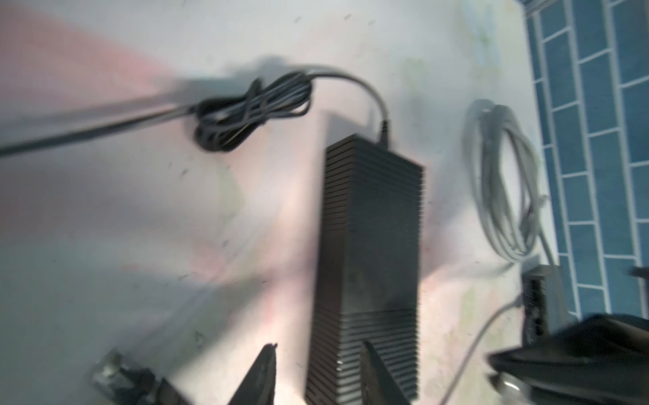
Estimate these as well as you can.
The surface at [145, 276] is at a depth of 92 mm.
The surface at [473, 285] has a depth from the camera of 244 mm.
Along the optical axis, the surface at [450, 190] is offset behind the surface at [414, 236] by 82 mm.
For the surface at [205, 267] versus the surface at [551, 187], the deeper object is the surface at [551, 187].
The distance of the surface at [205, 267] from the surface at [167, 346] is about 32 mm.
